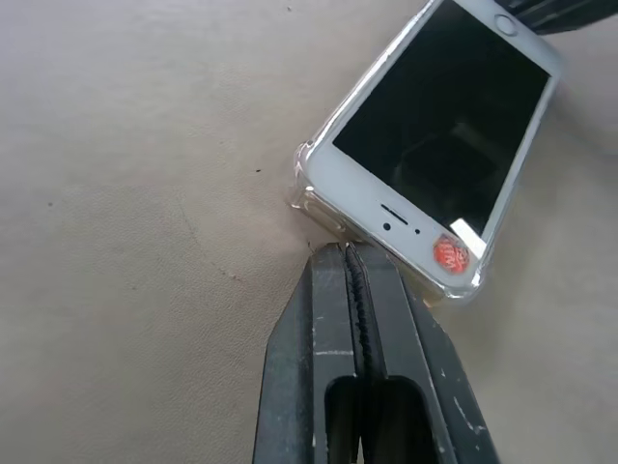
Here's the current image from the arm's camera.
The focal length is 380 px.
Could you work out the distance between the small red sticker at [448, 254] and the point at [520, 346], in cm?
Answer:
4 cm
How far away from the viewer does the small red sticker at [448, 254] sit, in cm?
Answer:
11 cm
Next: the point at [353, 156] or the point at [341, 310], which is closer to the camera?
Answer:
The point at [341, 310]
